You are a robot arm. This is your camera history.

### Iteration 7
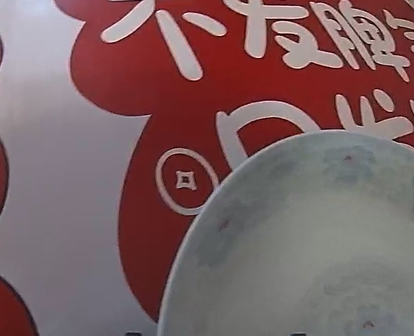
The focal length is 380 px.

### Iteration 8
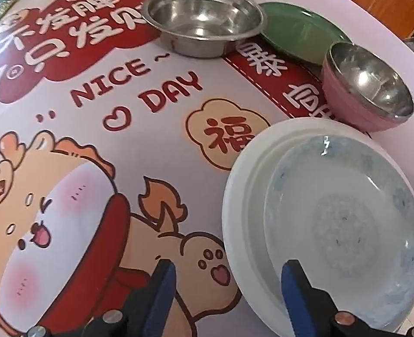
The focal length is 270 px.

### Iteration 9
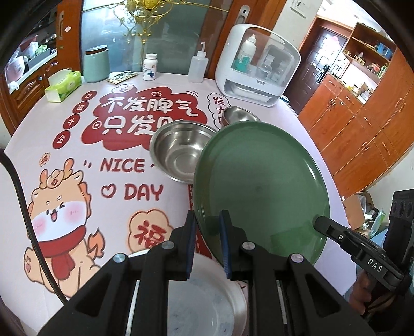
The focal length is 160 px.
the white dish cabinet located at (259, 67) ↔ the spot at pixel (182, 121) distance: 15.1 inches
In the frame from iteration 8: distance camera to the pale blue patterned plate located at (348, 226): 8.8 inches
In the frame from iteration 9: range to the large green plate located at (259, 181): 6.1 inches
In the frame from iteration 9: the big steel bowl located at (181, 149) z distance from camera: 13.0 inches
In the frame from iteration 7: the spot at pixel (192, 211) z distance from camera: 5.9 inches
